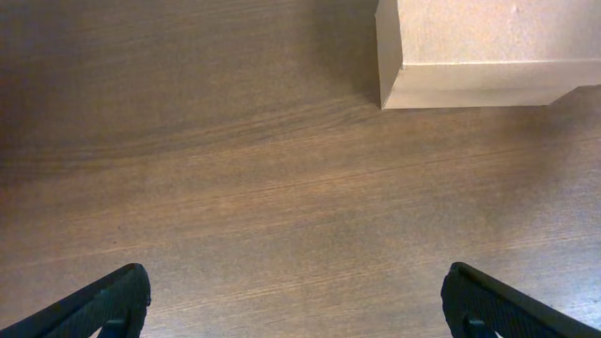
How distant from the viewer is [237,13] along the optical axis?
0.41m

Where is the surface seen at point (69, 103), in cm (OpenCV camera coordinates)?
(-30.1, -8.6, 39.2)

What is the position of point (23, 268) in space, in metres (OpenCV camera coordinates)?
(-0.318, 0.112, 0.345)

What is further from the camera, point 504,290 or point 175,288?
point 175,288

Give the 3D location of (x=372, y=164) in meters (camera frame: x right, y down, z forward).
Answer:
(0.080, -0.006, 0.348)

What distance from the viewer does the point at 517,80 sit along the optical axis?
28.6 cm

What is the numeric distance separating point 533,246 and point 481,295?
12.43 inches

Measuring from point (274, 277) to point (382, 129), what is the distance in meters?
0.21

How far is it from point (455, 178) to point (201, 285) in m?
0.30

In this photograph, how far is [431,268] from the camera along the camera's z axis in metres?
0.32

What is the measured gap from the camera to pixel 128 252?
1.122 ft

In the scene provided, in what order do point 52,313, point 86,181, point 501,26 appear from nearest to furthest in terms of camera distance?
point 52,313 → point 501,26 → point 86,181

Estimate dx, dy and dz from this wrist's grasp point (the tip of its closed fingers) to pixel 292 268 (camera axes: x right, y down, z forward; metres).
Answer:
(-0.009, 0.072, 0.232)

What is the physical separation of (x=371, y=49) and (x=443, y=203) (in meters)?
0.21

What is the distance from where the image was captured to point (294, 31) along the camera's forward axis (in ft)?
1.30

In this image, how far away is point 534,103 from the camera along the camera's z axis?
0.34 m

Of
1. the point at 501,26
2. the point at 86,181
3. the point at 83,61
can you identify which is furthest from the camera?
the point at 83,61

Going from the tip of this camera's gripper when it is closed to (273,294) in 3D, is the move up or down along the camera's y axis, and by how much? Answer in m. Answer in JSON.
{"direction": "down", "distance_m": 0.098}

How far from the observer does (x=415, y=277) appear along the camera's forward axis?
31.8cm

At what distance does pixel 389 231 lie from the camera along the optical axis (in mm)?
330

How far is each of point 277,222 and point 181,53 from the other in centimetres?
25.5

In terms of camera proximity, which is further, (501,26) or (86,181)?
(86,181)

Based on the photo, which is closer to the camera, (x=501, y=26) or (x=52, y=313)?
(x=52, y=313)

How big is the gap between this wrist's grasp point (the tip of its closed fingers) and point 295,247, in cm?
24.2

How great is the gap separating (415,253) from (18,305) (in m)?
0.44

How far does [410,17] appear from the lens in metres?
0.28

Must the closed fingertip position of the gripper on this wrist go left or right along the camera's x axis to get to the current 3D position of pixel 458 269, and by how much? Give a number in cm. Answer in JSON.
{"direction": "right", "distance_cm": 4.7}
